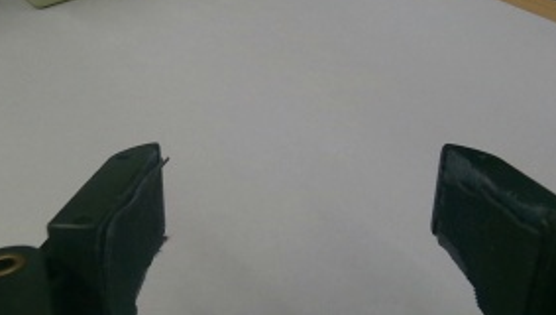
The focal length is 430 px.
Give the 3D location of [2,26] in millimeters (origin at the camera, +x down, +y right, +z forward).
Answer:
(-88, -186, 278)

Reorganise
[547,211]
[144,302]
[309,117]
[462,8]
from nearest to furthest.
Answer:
1. [547,211]
2. [144,302]
3. [309,117]
4. [462,8]

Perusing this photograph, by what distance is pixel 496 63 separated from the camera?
29.5cm

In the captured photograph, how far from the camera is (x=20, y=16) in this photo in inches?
11.34

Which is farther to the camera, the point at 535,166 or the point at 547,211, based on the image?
the point at 535,166

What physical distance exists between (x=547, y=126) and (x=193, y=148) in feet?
0.671

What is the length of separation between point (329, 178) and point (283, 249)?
0.047m

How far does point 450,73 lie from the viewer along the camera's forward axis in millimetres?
282

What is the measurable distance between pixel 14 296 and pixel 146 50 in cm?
23.9

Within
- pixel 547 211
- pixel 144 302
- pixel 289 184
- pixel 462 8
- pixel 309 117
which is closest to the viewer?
pixel 547 211

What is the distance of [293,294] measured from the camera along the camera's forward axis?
16.9cm

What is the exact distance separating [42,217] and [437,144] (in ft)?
0.653

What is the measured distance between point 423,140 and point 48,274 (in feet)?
0.685

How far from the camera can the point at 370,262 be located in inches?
7.17

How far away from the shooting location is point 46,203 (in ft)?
0.612

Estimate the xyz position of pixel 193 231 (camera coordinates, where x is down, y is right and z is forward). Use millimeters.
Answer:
(32, -37, 184)

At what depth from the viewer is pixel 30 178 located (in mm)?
195

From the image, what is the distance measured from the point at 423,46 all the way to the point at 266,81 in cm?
12.2

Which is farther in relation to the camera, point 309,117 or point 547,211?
point 309,117

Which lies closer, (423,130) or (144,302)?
(144,302)

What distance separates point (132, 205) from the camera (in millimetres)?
77

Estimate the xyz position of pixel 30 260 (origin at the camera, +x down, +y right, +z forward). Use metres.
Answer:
(0.016, -0.038, 0.064)

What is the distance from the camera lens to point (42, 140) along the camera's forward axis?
0.211 meters
